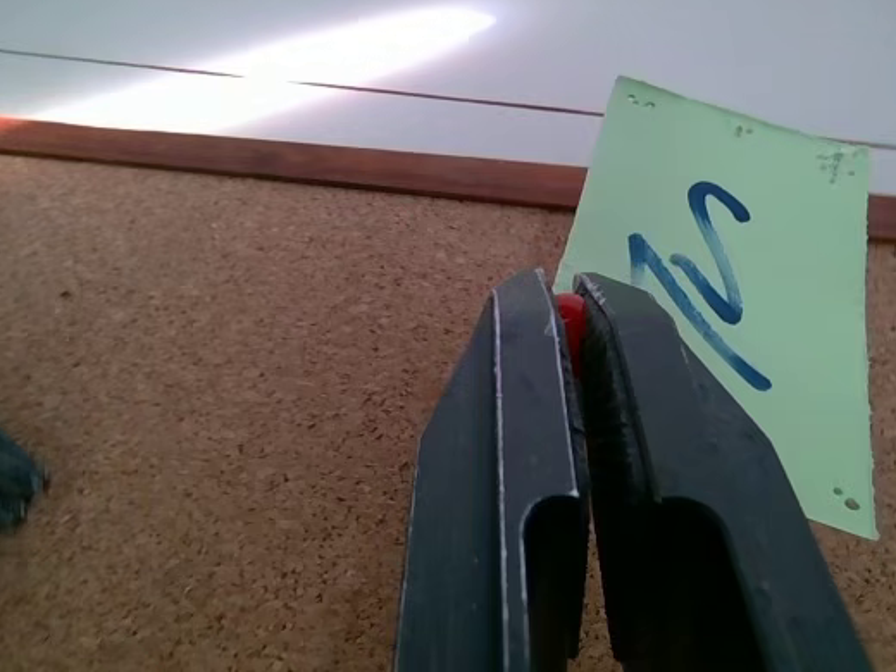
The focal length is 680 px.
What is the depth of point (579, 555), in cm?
6.2
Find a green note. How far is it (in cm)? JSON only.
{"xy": [738, 293], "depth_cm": 15.0}
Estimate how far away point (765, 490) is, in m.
0.06
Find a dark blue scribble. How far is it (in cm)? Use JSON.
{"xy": [650, 259], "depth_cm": 14.9}
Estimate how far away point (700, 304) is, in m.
0.13
